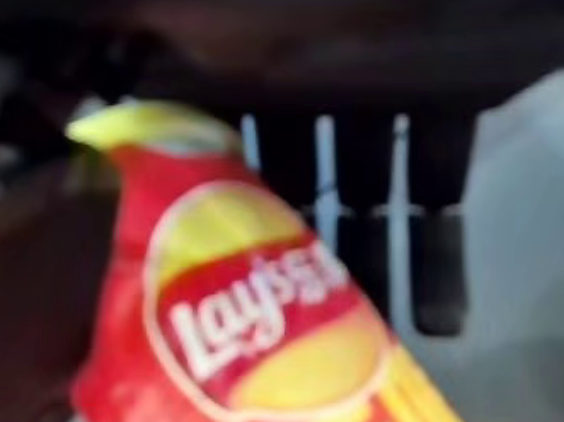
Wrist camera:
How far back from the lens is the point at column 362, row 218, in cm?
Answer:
About 14.5 centimetres
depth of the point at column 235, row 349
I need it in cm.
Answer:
About 8.3 centimetres
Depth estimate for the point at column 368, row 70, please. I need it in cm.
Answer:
About 6.5 centimetres
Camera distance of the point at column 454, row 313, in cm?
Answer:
About 13.4 centimetres
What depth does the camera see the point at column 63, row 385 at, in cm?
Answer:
About 8.6 centimetres
